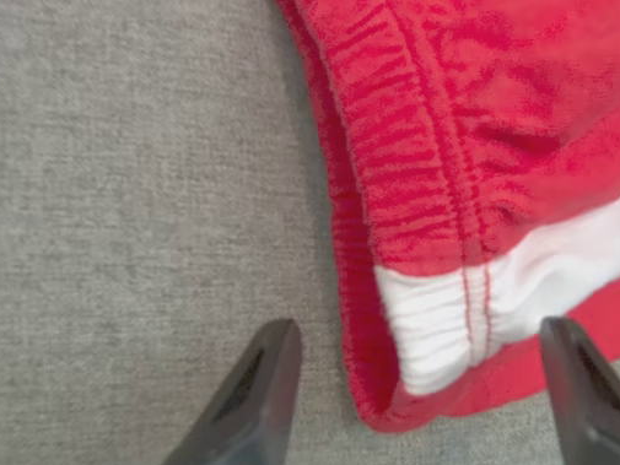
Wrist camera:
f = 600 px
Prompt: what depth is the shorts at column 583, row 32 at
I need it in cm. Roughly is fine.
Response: About 10 cm.

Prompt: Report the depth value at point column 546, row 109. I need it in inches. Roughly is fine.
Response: Around 4 in.

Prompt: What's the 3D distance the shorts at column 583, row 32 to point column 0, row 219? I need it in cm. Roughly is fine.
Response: Around 11 cm, point to point.

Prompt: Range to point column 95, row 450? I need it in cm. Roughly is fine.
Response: Estimated at 12 cm.

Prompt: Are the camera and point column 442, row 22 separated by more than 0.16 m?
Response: No

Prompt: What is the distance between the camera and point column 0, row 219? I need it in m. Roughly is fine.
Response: Somewhere near 0.12 m.

